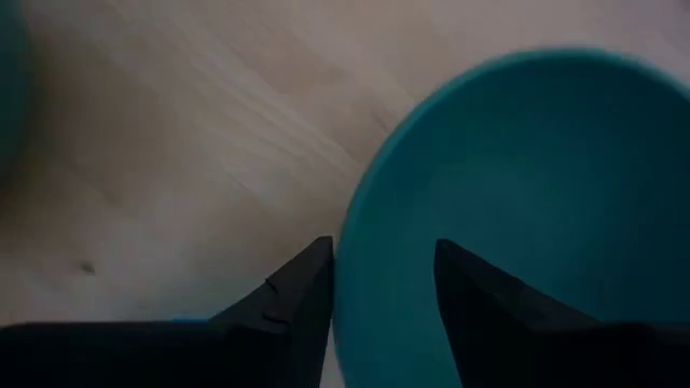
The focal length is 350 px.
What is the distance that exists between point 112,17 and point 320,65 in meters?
0.094

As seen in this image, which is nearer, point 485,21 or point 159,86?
point 159,86

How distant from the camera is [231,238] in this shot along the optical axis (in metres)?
0.159

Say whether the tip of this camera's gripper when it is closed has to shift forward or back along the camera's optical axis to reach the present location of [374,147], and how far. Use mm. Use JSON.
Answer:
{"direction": "forward", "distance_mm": 61}

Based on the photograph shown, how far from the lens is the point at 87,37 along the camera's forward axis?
152 millimetres

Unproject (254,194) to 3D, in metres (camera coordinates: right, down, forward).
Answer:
(-0.042, 0.000, 0.161)

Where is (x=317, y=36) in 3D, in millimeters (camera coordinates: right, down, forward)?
(-14, -76, 167)

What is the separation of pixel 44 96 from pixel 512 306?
0.192 meters

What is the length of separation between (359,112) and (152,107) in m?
0.094

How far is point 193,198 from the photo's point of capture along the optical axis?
15.7 cm

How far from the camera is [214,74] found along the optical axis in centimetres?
15.9

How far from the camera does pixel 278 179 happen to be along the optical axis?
16.3 centimetres

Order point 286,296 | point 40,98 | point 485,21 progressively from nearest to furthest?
point 286,296, point 40,98, point 485,21

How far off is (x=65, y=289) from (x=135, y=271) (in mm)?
29

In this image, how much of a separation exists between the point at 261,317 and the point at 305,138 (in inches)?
4.51

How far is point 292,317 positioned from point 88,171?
0.139m

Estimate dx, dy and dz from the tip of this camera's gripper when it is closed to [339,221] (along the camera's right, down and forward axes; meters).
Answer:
(-0.014, -0.006, 0.058)

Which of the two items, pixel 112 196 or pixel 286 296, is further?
pixel 112 196

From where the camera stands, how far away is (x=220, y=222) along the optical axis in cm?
15.9

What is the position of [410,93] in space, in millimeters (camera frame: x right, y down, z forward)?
(31, -50, 173)

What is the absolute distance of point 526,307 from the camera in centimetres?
6.4

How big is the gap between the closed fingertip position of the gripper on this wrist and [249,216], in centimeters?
7.6

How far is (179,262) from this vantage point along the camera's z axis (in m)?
0.156

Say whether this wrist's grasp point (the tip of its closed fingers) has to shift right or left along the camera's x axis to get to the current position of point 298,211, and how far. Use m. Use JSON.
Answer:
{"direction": "left", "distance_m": 0.034}

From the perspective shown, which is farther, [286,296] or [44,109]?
[44,109]

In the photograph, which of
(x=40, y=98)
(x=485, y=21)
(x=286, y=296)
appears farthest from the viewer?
(x=485, y=21)

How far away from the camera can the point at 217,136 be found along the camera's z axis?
0.159 metres
